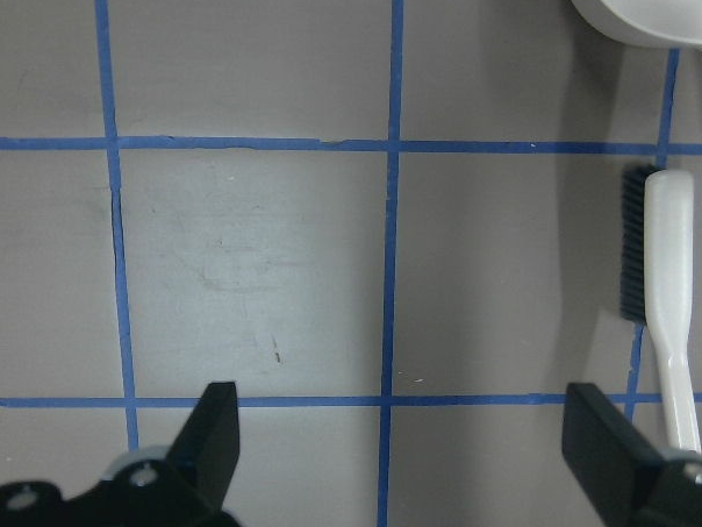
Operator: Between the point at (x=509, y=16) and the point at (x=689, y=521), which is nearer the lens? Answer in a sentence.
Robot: In the comparison between the point at (x=689, y=521) and the point at (x=509, y=16), the closer to the camera is the point at (x=689, y=521).
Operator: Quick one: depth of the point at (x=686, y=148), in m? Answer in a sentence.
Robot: By my estimate, the point at (x=686, y=148) is 0.480 meters from the camera.
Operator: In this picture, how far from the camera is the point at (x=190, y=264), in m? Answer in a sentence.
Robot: Relative to the camera, the point at (x=190, y=264) sits at a depth of 0.486 meters.
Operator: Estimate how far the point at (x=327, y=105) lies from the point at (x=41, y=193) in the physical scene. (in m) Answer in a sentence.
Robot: The segment joining the point at (x=41, y=193) and the point at (x=327, y=105) has a length of 0.256 meters.
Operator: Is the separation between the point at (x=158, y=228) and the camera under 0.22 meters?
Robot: no
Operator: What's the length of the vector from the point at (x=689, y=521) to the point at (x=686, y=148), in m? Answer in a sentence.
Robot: The distance of the point at (x=689, y=521) from the point at (x=686, y=148) is about 0.488 meters.
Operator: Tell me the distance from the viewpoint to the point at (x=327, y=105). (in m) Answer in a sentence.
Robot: The camera sees the point at (x=327, y=105) at a depth of 0.462 meters.
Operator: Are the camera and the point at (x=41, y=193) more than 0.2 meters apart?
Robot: yes
